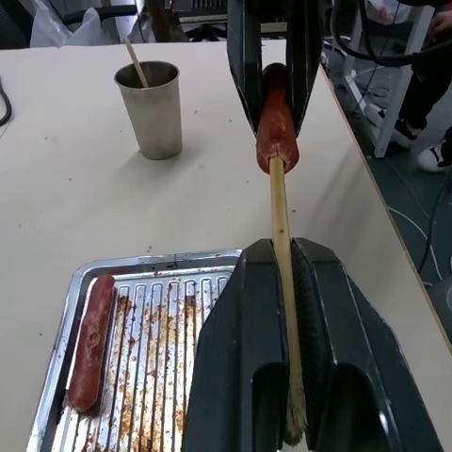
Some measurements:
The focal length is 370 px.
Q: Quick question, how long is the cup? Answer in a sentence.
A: Based on the photo, the length of the cup is estimated at 10.4cm.
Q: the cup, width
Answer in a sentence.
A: Edge to edge, the cup spans 5.4cm.
